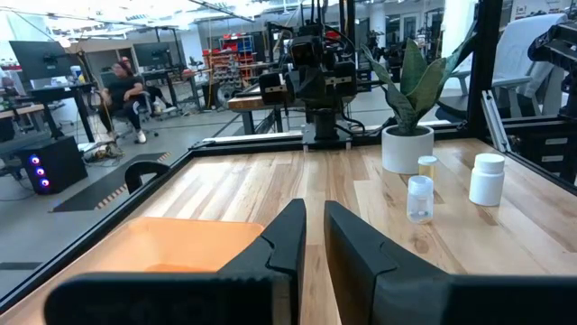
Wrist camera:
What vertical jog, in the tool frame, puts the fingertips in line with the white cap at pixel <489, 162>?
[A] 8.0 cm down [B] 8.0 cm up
[A]
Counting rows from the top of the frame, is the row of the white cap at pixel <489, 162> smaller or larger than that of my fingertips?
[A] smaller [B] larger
[A]
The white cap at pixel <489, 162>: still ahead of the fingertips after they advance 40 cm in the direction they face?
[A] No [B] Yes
[A]
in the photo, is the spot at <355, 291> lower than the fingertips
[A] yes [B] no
[A]
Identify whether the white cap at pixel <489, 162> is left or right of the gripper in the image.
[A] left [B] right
[B]
